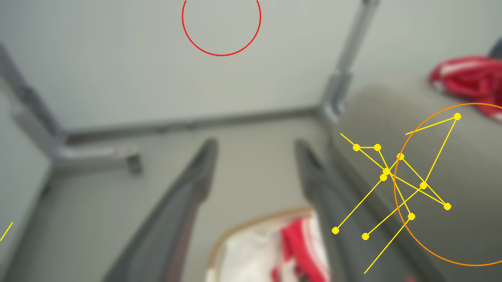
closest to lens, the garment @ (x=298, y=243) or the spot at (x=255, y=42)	The garment @ (x=298, y=243).
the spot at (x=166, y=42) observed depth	48.0 cm.
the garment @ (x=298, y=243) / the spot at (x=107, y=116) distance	61.0 cm.
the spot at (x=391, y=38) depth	68.1 cm.
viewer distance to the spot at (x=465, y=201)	30.8 cm.
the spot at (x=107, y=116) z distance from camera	55.9 cm.
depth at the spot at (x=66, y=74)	45.0 cm.
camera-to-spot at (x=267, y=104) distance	72.3 cm.
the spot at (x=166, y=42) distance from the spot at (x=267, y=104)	38.7 cm.
